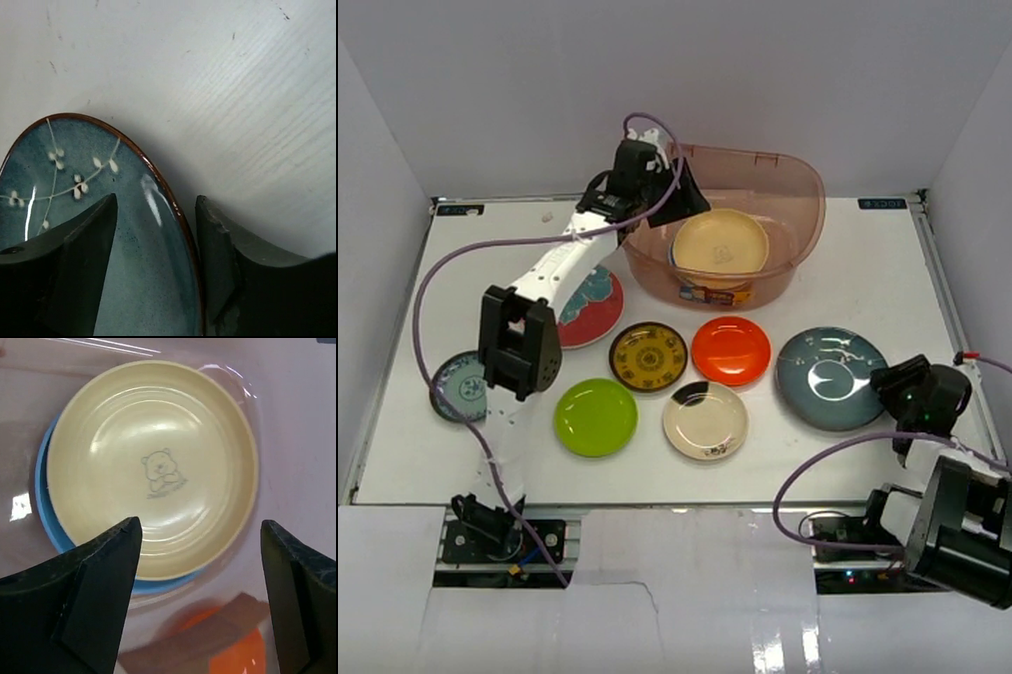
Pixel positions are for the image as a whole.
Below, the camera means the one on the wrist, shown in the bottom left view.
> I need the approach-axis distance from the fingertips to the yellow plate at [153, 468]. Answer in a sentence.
Along the tool axis, the yellow plate at [153, 468] sits beyond the tool tip by 130 mm.
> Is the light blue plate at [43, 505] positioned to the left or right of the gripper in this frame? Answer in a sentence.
The light blue plate at [43, 505] is positioned to the gripper's left.
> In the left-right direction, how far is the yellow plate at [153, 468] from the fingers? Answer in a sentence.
The side-to-side move that centers the gripper on the yellow plate at [153, 468] is 51 mm left.
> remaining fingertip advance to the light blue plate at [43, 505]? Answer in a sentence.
In the gripper's forward direction, the gap from the tips to the light blue plate at [43, 505] measures 65 mm.
